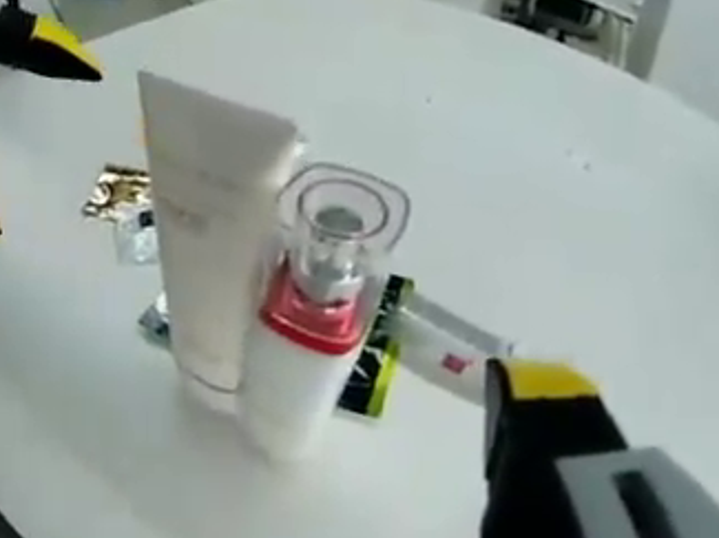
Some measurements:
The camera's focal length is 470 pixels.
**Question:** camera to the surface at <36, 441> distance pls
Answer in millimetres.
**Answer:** 202 mm

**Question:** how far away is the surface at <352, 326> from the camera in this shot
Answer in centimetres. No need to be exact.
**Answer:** 16 cm

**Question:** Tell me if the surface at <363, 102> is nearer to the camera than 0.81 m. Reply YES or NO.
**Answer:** YES

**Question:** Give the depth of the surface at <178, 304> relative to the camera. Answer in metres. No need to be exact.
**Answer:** 0.19 m

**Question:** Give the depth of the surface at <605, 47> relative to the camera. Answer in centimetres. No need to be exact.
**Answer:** 235 cm

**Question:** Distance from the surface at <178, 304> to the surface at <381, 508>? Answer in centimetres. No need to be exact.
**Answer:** 16 cm

